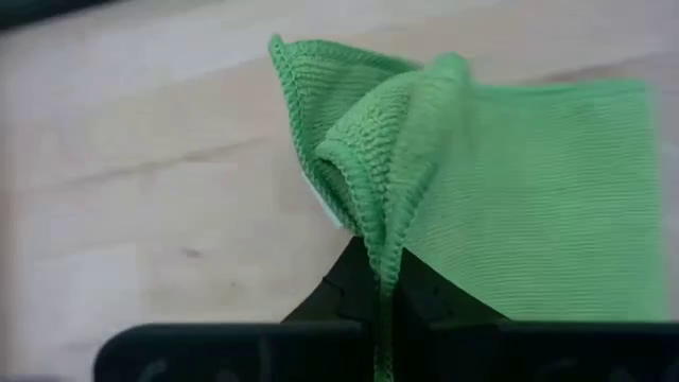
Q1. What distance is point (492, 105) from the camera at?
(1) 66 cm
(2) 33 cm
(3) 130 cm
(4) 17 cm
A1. 4

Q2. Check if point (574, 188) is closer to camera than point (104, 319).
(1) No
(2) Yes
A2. 2

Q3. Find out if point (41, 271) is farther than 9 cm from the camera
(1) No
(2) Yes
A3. 2

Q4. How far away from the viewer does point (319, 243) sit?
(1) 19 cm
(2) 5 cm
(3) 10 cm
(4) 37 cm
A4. 1

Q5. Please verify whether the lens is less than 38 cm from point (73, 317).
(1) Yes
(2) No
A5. 1

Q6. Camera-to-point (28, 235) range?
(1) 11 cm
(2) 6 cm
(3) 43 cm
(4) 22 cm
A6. 4

